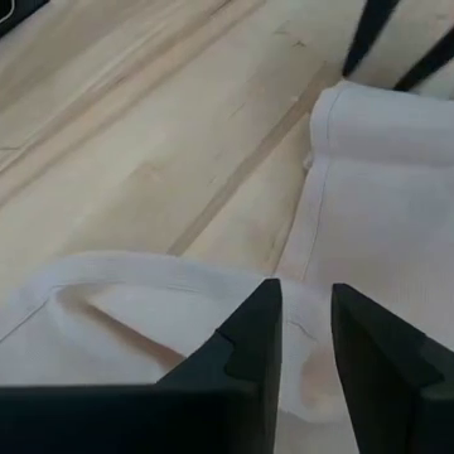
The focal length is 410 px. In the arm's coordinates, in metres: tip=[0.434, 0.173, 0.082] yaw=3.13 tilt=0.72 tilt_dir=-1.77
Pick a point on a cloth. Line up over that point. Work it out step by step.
Cloth: at (442, 241)
Spot straight below the gripper: (261, 328)
Gap right in the picture ≈ 0.071 m
Gap up in the picture ≈ 0.033 m
Picture right, in the arm's axes = (cos(yaw), sin(yaw)) = (cos(3.13), sin(3.13)) = (-1.000, 0.012)
Picture up, in the arm's axes = (-sin(yaw), cos(yaw)) = (-0.012, -1.000)
Move = gap right × picture right + gap up × picture up = 0.071 × (-1.000, 0.012) + 0.033 × (-0.012, -1.000) = (-0.071, -0.032) m
Goal = tip + move = (0.434, 0.173) + (-0.071, -0.032) = (0.363, 0.141) m
Length of the move = √((-0.071)² + (-0.032)²) = 0.078 m
Lined up before moving (within 0.02 m)? 0.078 ≥ 0.02, so no
